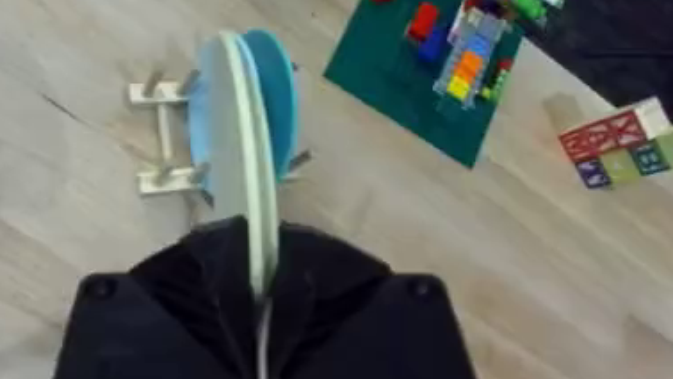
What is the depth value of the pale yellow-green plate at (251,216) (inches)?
7.1in
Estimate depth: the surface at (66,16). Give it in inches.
18.5in
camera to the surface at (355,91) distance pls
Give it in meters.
0.565m
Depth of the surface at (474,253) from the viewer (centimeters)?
58.7cm
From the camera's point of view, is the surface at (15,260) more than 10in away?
Yes
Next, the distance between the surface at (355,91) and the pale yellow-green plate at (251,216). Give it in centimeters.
39.6cm
